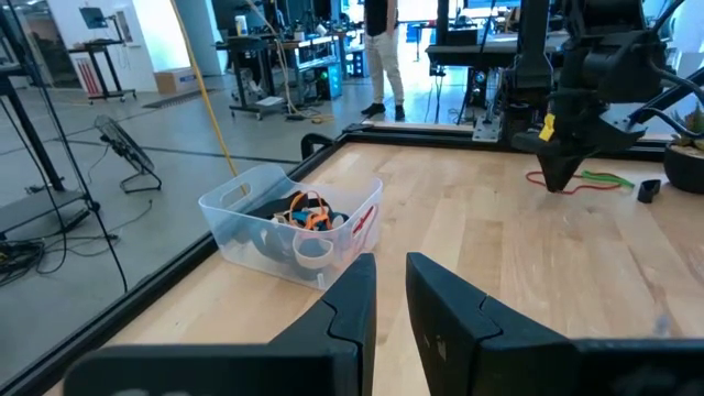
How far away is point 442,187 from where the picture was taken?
589 millimetres

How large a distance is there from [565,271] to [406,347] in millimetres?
206

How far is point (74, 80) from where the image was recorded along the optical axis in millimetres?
5361

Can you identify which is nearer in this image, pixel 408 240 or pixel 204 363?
pixel 204 363

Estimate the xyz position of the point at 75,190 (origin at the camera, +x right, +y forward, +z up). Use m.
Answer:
(-2.040, 2.570, 0.076)

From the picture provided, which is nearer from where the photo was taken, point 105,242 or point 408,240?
point 408,240

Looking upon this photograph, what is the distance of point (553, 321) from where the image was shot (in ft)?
1.067

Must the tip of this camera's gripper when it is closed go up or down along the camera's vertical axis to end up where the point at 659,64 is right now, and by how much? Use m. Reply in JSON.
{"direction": "up", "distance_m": 0.165}

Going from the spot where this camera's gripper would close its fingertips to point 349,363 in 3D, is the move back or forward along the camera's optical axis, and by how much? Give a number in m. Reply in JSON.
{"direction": "back", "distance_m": 0.065}

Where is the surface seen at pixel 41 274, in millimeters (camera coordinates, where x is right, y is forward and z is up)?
(-1641, 1842, -383)

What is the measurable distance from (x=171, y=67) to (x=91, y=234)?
4.283 metres

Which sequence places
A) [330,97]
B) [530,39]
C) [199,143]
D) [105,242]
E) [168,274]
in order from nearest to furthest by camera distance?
[168,274], [530,39], [105,242], [199,143], [330,97]

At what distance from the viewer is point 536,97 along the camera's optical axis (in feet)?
2.147

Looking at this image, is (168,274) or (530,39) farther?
(530,39)

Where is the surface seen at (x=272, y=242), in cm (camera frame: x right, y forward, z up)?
(-8.7, 37.4, -4.3)

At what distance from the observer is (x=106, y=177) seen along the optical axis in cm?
299.9

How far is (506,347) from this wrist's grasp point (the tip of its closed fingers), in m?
0.057

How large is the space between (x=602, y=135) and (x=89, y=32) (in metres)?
6.574

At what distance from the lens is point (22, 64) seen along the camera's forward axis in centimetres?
193.3

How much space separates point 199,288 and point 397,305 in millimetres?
222

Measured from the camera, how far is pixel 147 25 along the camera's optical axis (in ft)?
16.907

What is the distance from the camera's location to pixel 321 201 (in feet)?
1.463

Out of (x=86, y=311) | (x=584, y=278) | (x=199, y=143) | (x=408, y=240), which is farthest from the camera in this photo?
(x=199, y=143)

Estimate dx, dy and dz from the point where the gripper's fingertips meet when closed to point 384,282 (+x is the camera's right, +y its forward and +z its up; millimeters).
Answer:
(22, 280, -69)

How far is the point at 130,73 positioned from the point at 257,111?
2478 millimetres

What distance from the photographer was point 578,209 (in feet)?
1.636

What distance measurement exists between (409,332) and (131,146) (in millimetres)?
2930
